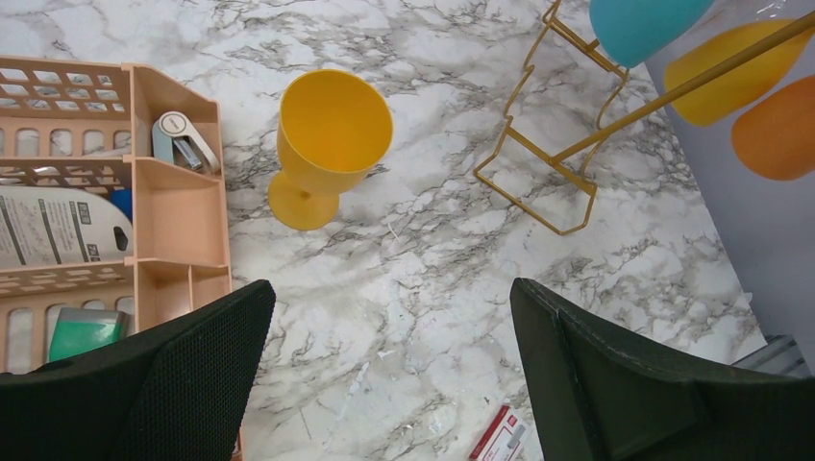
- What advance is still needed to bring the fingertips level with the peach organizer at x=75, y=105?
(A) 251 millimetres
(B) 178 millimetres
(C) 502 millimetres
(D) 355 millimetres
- (A)
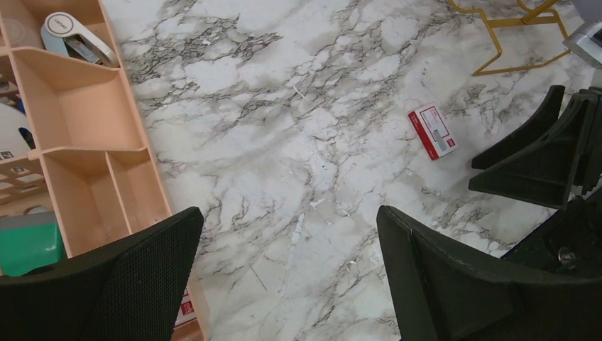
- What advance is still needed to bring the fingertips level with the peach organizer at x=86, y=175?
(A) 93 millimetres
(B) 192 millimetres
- (A)
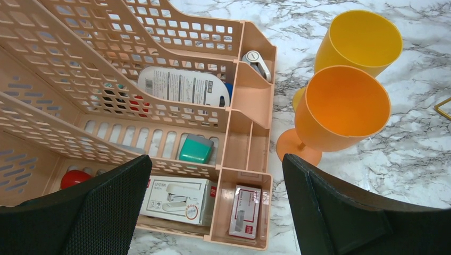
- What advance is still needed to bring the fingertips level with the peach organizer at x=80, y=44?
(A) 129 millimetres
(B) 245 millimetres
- (A)
